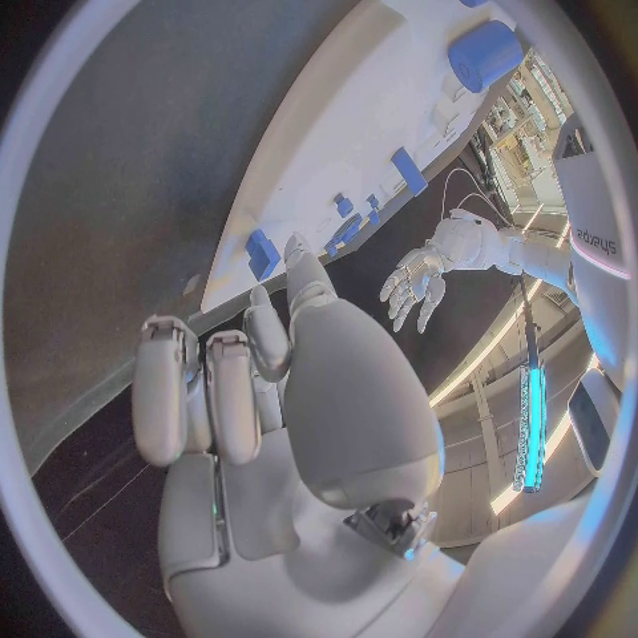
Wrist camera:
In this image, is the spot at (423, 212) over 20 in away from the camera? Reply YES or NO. YES
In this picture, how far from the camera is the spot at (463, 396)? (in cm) around 239 cm
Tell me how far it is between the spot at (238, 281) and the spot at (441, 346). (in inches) around 57 in
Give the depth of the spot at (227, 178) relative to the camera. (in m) around 0.07 m
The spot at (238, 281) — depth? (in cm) around 18 cm
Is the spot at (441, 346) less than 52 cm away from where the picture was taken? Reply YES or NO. NO
